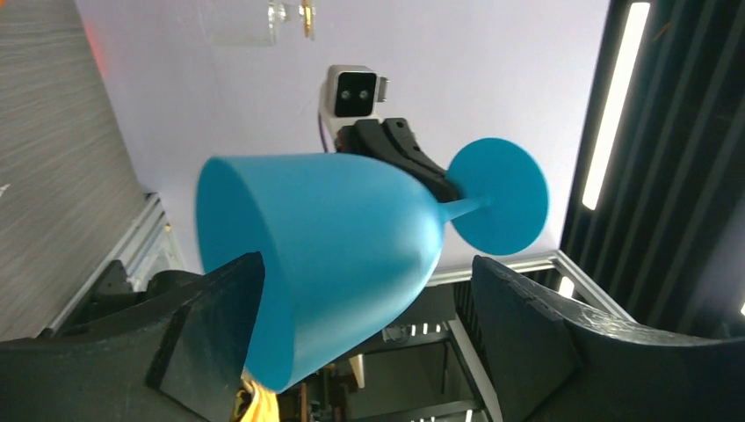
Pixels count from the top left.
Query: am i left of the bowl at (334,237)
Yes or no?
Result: no
